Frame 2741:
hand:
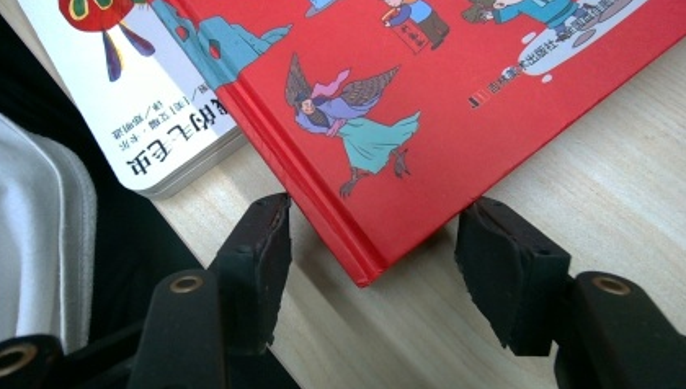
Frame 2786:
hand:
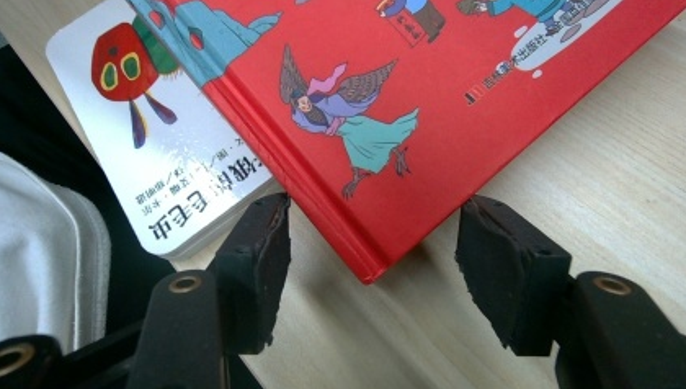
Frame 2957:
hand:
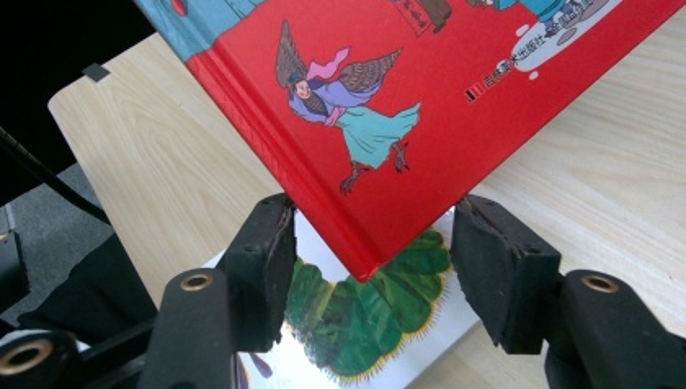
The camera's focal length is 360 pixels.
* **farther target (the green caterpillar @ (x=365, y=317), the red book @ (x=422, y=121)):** The green caterpillar
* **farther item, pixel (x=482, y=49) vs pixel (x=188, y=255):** Pixel (x=188, y=255)
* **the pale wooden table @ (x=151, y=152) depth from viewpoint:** 32 cm
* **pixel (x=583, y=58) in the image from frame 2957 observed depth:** 9 cm
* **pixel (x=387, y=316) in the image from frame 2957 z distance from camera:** 18 cm
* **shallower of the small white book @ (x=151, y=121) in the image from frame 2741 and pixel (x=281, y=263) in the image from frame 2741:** Pixel (x=281, y=263) in the image from frame 2741
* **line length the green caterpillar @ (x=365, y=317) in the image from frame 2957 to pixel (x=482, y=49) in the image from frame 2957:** 14 cm
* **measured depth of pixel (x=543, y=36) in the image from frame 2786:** 9 cm
